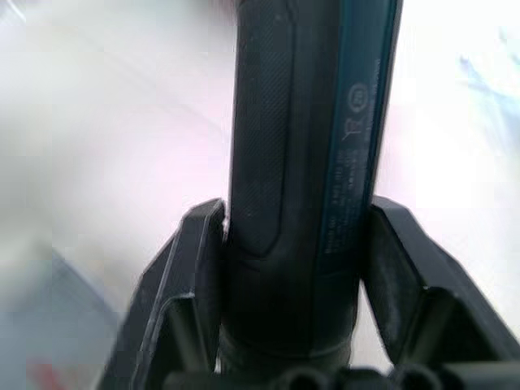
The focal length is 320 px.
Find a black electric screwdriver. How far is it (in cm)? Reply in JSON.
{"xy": [314, 60], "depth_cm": 6.1}
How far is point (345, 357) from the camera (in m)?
0.08
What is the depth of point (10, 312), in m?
0.17
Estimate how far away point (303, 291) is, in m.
0.07
